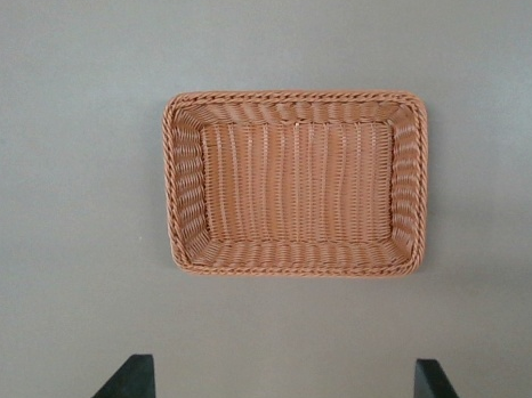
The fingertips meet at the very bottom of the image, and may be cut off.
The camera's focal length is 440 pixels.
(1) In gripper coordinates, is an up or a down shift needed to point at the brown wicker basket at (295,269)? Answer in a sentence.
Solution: In gripper coordinates, the vertical direction toward the brown wicker basket at (295,269) is down.
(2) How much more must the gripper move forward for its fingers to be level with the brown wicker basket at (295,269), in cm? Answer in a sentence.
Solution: The fingertips would draw even with the brown wicker basket after a forward move of 43.9cm.
